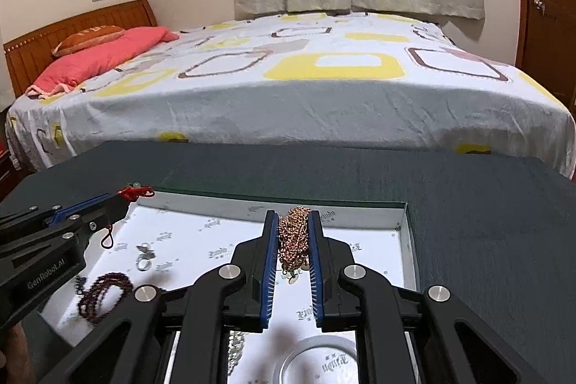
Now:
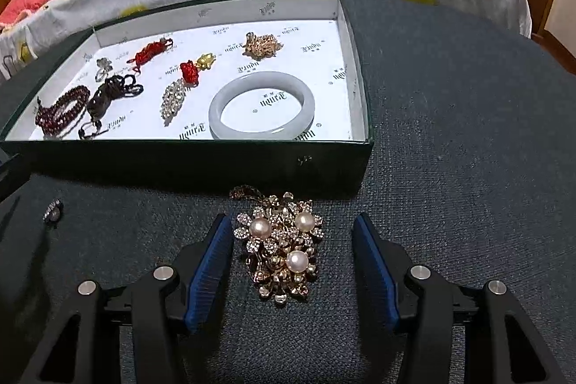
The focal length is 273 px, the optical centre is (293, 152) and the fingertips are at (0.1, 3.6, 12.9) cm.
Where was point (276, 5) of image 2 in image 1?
[337, 215]
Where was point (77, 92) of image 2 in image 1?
[117, 281]
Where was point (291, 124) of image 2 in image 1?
out of view
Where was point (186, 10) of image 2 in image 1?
[235, 202]
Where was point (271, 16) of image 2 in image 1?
[330, 223]
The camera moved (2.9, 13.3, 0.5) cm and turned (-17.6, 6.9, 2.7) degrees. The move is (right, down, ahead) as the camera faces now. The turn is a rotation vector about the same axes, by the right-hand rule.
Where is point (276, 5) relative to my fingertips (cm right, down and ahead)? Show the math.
Match in image 1: (337, 215)
Lens distortion: too large to triangulate
Depth ≈ 25.8 cm
Right of the camera ≈ -1.7 cm
Down from the camera ≈ -15.4 cm
Offset = (right, down, depth) − fingertips = (-1.7, -15.4, 25.8) − (0.1, 3.6, 12.9) = (-1.8, -19.0, 12.9) cm
Would closing now pinch that exact spot? no
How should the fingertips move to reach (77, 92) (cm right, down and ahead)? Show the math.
Match in image 1: (117, 281)
Lens distortion: too large to triangulate
Depth ≈ 21.1 cm
Right of the camera ≈ -22.3 cm
Down from the camera ≈ -6.2 cm
Offset = (right, down, depth) − fingertips = (-22.3, -6.2, 21.1) − (0.1, 3.6, 12.9) = (-22.4, -9.8, 8.2) cm
Would closing now pinch that exact spot? no
